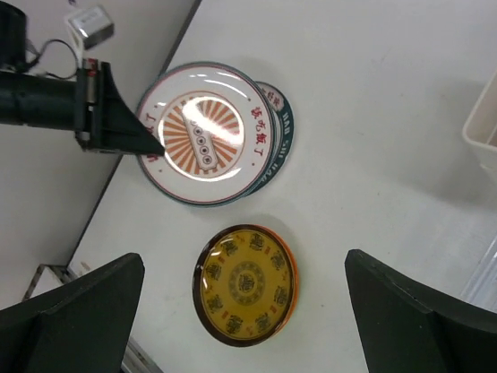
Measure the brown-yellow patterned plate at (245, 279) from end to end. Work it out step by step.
True size ≈ 14.9 cm
Edge pixels: (245, 225), (245, 346)
Apparent size = 346 - 225 = 121 px
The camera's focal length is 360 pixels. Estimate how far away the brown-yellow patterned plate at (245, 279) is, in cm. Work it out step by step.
Depth = focal length · true size / apparent size = 360 · 14.9 / 121 = 44.3 cm
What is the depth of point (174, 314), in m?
0.528
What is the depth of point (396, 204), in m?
0.405
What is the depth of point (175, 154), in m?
0.460
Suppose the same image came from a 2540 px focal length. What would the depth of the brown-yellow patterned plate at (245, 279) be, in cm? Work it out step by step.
Depth = focal length · true size / apparent size = 2540 · 14.9 / 121 = 312.8 cm
